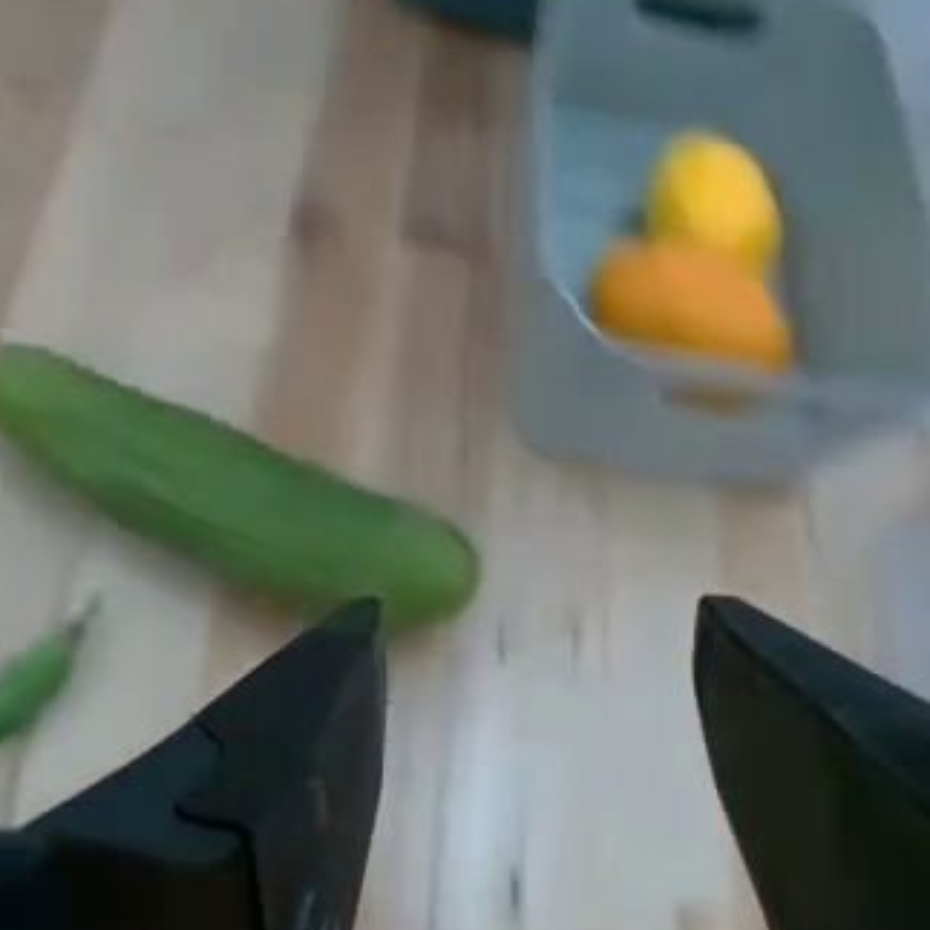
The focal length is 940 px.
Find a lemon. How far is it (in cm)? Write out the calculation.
Pixel: (712, 205)
Edge pixels: (655, 176), (778, 217)
Apparent size = sqrt((778 - 655)^2 + (217 - 176)^2) = 130 px
Actual size: about 5.1 cm
Depth = focal length * actual size / apparent size = 940 * 5.1 / 130 = 36.9 cm
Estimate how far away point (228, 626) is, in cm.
29.4
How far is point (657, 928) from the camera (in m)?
0.285
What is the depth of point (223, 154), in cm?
37.3
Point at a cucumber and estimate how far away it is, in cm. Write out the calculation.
Pixel: (315, 539)
Edge pixels: (194, 555), (246, 433)
Apparent size = sqrt((246 - 194)^2 + (555 - 433)^2) = 133 px
Actual size: about 4.0 cm
Depth = focal length * actual size / apparent size = 940 * 4.0 / 133 = 28.3 cm
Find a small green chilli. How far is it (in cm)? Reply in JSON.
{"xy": [21, 689], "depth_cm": 26.2}
